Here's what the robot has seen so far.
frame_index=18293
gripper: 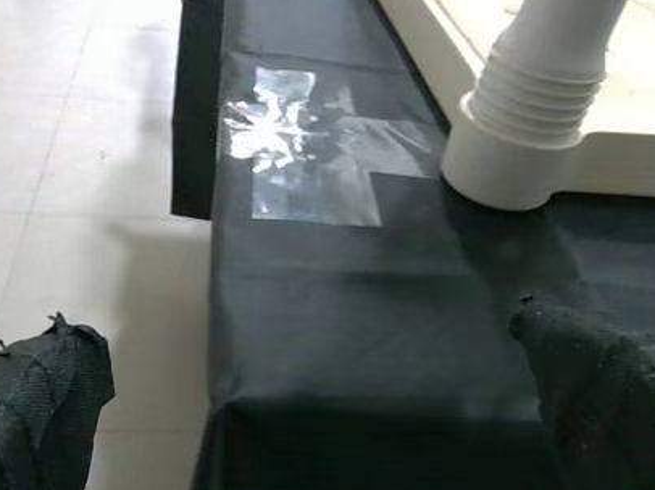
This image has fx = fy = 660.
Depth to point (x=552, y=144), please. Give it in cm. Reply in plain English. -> Roughly 28.3 centimeters.
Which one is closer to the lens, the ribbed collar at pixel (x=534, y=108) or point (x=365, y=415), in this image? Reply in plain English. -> Point (x=365, y=415) is closer.
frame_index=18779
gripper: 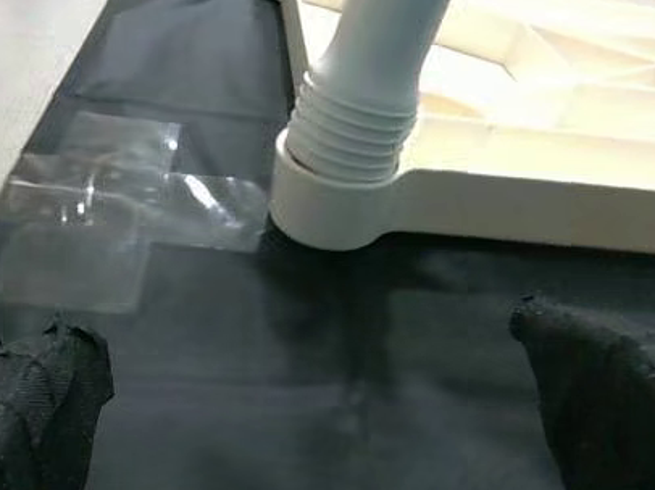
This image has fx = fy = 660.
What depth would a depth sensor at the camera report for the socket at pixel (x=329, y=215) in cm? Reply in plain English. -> Approximately 26.6 centimeters.
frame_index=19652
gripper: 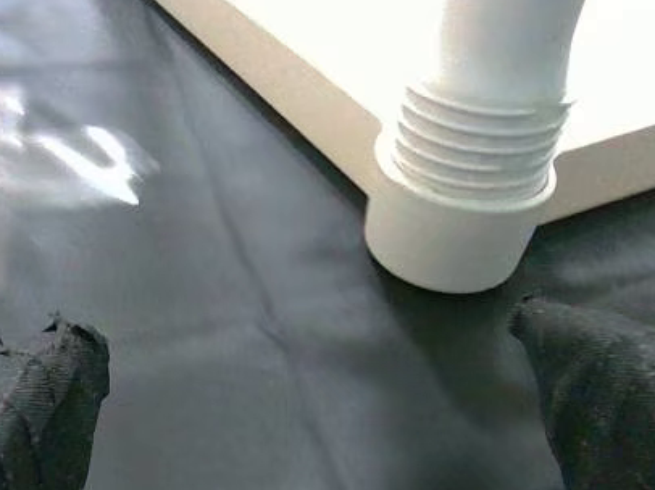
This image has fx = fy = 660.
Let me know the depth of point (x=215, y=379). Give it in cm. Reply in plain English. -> 17.0 centimeters from the camera.
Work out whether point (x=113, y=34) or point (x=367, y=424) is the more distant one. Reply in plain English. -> Farther: point (x=113, y=34)
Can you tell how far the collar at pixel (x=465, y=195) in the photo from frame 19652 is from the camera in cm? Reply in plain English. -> It's 18.3 centimeters away.
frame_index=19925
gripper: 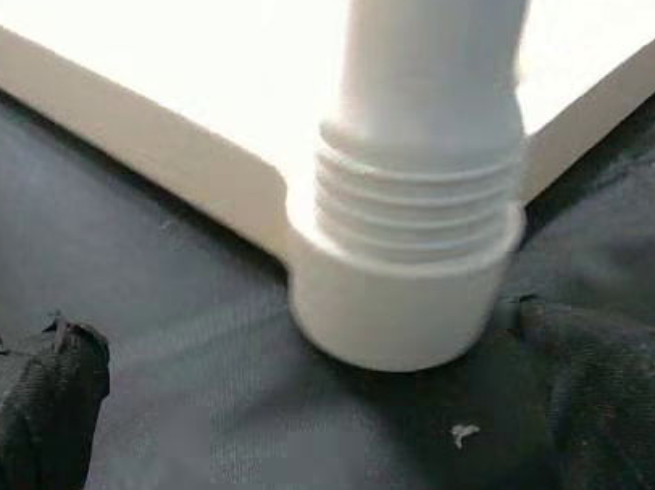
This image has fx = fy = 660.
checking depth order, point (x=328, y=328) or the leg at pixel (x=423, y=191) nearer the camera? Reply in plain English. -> The leg at pixel (x=423, y=191) is closest.
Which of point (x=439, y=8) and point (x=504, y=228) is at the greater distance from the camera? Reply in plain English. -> That would be point (x=504, y=228).
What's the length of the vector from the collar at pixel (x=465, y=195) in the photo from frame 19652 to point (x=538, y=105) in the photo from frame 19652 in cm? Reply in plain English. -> Looks like 3.0 centimeters.
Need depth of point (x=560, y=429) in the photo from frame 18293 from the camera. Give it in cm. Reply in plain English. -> I'd say 9.2 centimeters.
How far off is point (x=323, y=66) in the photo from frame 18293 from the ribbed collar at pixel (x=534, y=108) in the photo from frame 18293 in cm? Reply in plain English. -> It comes to 16.6 centimeters.
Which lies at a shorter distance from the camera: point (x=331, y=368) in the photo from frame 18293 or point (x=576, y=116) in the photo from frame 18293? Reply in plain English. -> Point (x=331, y=368) in the photo from frame 18293 is closer to the camera.
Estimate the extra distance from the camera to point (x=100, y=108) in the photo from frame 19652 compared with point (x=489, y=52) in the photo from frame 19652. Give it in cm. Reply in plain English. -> 12.5 centimeters, approximately.
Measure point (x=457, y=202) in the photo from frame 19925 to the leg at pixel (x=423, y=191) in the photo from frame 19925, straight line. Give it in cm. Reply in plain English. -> About 0.8 centimeters.
